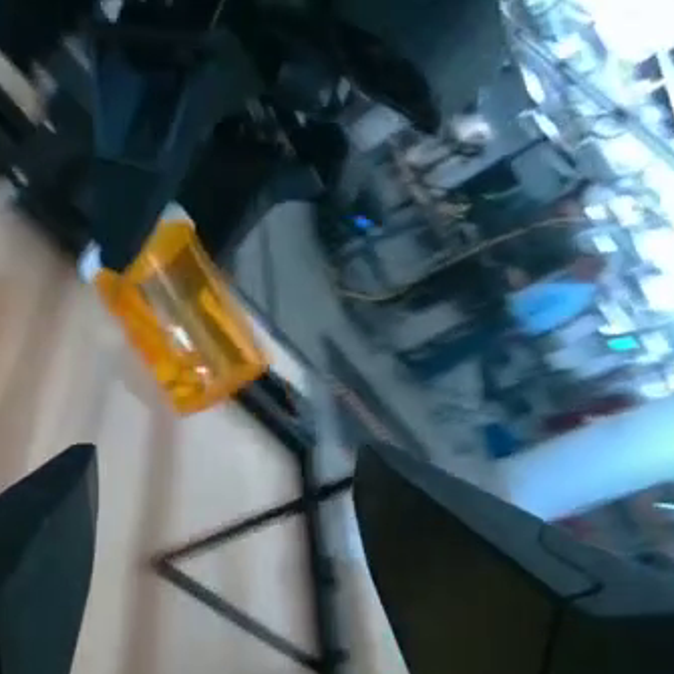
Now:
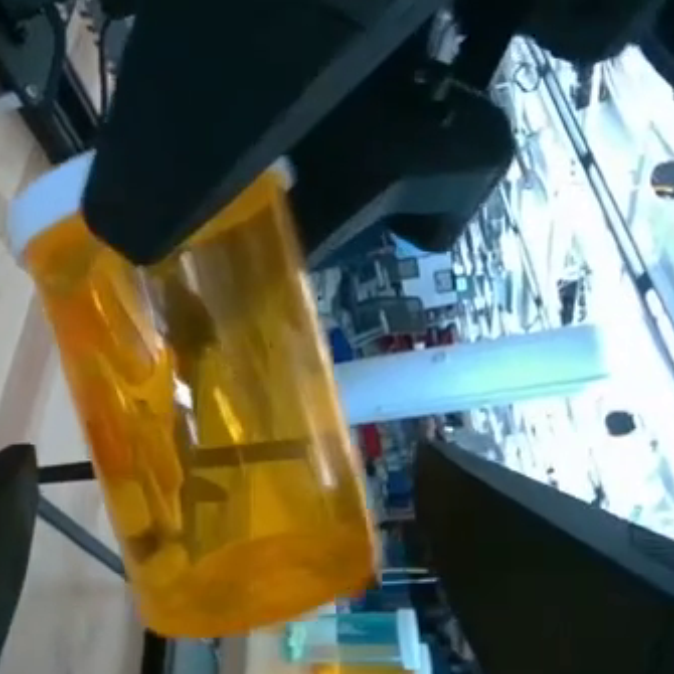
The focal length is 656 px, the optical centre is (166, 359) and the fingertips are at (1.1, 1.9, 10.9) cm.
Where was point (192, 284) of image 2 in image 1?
[169, 289]
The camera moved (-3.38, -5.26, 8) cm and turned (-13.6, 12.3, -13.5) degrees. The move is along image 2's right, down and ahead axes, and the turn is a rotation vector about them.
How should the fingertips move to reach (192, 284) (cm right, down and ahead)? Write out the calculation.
Match in image 1: (169, 289)
Lens distortion: small
Without the rotation = (169, 289) rotated by (13.6, -12.3, 13.5) degrees = (60, 107)
Disparity in y = 107 − 284 = -177 px
Pixels from centre = 107 − 359 = -252 px
Depth = (focal length × move down − pixels from centre × move ahead) ÷ disparity = (656 × (-5.26) − (-252) × 8) ÷ (-177) = (-3450.56 − (-2016)) ÷ (-177) = -1434.56 ÷ (-177) = 8.1 cm
Right of the camera = (x − centre x) × depth ÷ focal length = (192 − 166) × 8.1 ÷ 656 = 0.3 cm
Down from the camera = (y − centre y) × depth ÷ focal length = (284 − 359) × 8.1 ÷ 656 = -0.9 cm
Offset = (right, down, depth) − fingertips = (0.3, -0.9, 8.1) − (1.1, 1.9, 10.9) = (-0.8, -2.8, -2.8) cm
Between the fingers? no
